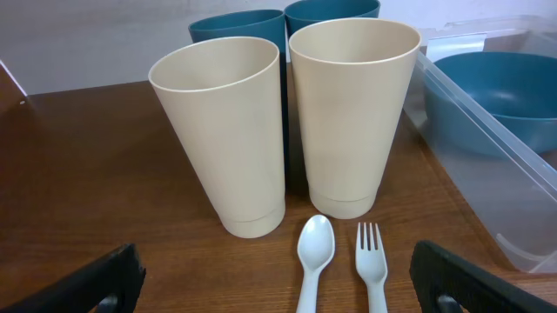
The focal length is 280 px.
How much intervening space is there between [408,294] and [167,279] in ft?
0.68

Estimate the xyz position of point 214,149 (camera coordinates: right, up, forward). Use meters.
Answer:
(-0.045, 0.005, 0.194)

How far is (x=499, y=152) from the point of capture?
0.20 meters

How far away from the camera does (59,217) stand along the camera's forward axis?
0.33 metres

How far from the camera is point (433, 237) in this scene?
0.846ft

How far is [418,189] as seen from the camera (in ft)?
0.99

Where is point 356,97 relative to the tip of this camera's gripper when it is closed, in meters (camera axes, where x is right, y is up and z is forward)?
(0.051, 0.073, 0.090)

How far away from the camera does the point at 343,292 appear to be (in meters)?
0.23

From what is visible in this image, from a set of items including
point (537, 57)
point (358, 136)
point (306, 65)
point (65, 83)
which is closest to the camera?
point (306, 65)

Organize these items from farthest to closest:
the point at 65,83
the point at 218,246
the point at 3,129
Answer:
the point at 65,83
the point at 3,129
the point at 218,246

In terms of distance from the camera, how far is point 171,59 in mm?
209

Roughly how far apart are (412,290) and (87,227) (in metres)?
0.33

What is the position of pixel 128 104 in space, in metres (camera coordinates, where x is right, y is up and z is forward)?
(-0.286, 0.099, 0.531)

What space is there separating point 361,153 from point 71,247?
30.7 centimetres

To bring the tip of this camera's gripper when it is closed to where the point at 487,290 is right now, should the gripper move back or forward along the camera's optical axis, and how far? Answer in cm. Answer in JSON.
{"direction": "back", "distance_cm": 3.3}

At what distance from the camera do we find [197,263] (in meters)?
0.26

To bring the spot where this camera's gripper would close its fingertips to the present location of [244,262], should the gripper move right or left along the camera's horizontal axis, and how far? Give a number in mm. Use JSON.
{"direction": "left", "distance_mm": 31}

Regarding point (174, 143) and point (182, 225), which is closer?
point (182, 225)

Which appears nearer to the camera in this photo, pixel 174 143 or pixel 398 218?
pixel 398 218

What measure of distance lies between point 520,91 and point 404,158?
0.619 feet

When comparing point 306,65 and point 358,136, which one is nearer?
point 306,65

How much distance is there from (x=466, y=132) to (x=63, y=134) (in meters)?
0.57

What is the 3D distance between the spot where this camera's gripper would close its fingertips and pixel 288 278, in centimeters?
16.4

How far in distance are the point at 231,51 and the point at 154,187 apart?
20.6 centimetres

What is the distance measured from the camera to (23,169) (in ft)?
1.34

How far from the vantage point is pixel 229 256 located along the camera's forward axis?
0.871ft

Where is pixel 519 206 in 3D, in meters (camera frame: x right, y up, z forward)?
(0.167, -0.035, 0.195)
